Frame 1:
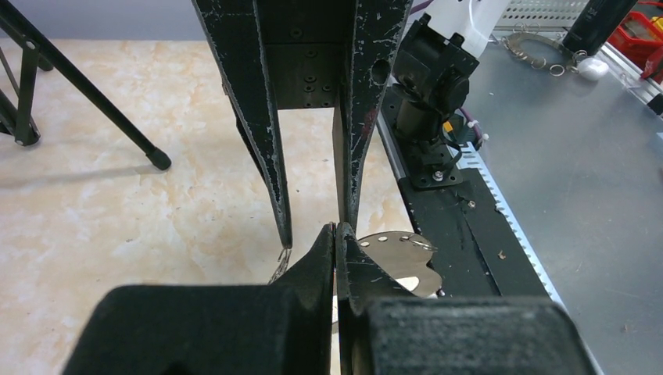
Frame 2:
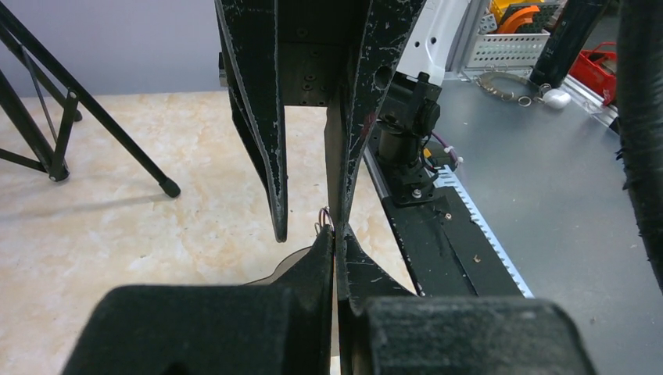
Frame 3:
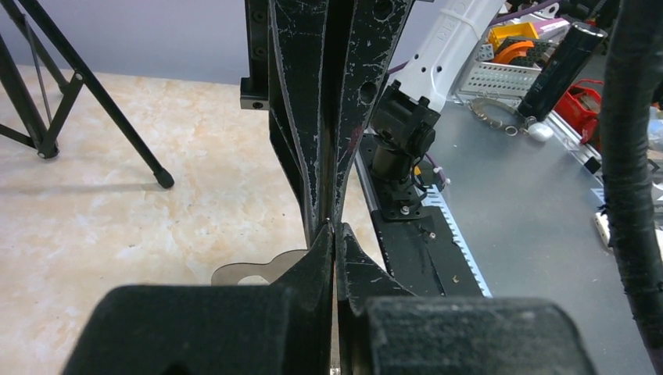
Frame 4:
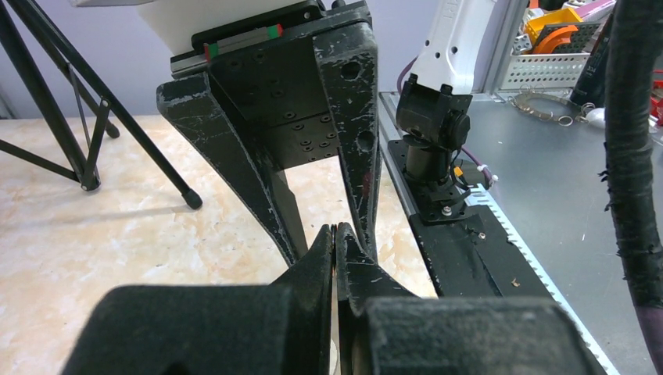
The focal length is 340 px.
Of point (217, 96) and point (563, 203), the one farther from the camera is point (563, 203).
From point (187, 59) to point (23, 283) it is 39.0 centimeters.
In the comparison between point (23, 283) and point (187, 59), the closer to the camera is point (187, 59).
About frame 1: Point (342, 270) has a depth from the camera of 9.4 centimeters.
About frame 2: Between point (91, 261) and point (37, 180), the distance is 18.2 centimeters.
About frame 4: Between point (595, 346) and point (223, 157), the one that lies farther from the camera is point (595, 346).
